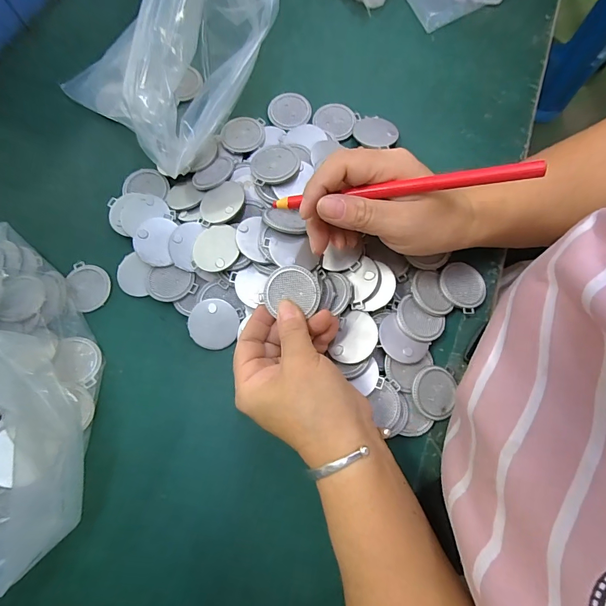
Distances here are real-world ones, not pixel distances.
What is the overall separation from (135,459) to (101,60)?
376mm

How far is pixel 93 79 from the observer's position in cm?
35.4

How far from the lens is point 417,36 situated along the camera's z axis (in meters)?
0.369

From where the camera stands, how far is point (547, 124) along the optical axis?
1.183 meters

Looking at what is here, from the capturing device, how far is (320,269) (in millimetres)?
285

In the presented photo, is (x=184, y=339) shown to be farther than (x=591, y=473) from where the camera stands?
Yes

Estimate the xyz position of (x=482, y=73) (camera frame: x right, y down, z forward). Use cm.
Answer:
(17.6, -22.5, 35.6)

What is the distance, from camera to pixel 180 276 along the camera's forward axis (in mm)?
305

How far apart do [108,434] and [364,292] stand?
0.226 meters

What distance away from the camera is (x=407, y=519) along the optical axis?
0.206 metres

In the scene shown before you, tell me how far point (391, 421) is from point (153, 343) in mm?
197

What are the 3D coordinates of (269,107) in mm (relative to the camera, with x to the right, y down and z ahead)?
(-32, -188, 349)

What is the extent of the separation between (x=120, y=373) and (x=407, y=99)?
35.9cm

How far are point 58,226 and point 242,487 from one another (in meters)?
0.274

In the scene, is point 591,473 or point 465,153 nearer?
point 591,473

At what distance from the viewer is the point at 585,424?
0.518 feet

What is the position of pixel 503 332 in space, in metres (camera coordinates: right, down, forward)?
(0.123, 0.018, 0.224)

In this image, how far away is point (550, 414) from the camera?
17.4 cm

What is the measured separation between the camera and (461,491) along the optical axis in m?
0.195

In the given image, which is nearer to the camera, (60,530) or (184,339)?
(60,530)

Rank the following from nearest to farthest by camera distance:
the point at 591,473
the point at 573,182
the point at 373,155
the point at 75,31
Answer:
the point at 591,473 → the point at 373,155 → the point at 573,182 → the point at 75,31

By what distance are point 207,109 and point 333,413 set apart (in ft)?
0.895

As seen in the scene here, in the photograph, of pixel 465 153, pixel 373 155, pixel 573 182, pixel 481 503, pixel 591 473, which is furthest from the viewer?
pixel 465 153
